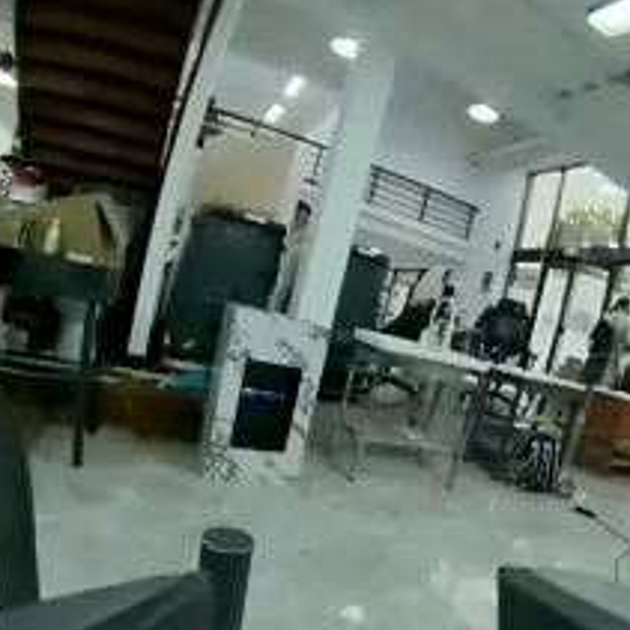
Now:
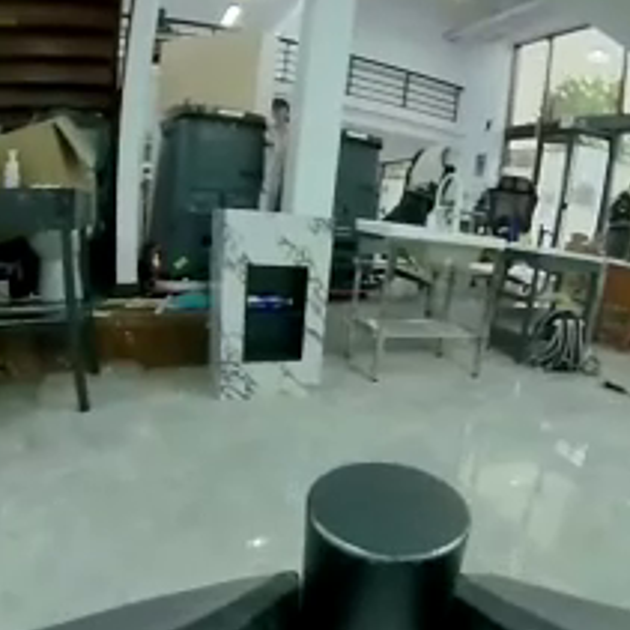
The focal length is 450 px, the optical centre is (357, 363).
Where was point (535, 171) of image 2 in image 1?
[537, 294]
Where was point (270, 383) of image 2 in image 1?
[252, 470]
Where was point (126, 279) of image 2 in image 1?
[137, 350]
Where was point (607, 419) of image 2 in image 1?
[572, 541]
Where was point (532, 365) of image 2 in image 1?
[507, 483]
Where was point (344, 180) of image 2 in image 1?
[348, 293]
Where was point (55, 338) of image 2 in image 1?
[61, 394]
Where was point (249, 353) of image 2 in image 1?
[236, 439]
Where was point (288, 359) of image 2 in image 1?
[272, 450]
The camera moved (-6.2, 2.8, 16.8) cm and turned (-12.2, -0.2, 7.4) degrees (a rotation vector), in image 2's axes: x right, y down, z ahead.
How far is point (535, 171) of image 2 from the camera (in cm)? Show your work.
Same point in image 1: (537, 294)
Lens distortion: too large to triangulate
Depth ≈ 621.9 cm
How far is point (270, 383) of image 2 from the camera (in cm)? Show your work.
Same point in image 1: (252, 470)
Lens distortion: small
Corrected for the turn = (252, 470) rotated by (12.2, 0.2, -7.4) degrees = (265, 384)
Disparity in x = 265 - 270 = -5 px, too small to triangulate
Depth ≈ 200.1 cm
